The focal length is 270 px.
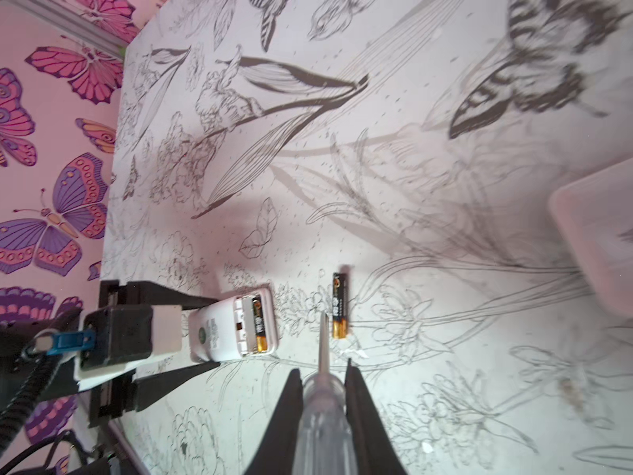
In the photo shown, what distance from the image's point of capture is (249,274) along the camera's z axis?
273mm

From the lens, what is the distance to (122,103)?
601 millimetres

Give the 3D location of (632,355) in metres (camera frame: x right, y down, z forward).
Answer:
(0.131, 0.046, 0.109)

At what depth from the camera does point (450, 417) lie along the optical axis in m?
0.151

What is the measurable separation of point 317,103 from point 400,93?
7.6 centimetres

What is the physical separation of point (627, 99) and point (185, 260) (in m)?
0.407

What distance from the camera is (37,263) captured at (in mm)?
580

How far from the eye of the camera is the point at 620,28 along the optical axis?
0.116 meters

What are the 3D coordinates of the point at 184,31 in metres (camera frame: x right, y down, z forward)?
(-0.210, -0.306, 0.423)

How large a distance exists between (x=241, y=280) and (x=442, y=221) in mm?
201

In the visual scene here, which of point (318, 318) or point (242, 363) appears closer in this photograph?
point (318, 318)

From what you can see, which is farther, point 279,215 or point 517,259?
point 279,215

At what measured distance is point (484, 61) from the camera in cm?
15.1

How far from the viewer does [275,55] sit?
0.273m

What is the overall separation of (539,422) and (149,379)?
263 millimetres

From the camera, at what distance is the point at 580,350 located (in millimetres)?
119

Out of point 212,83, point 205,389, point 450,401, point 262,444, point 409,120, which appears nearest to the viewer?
point 262,444
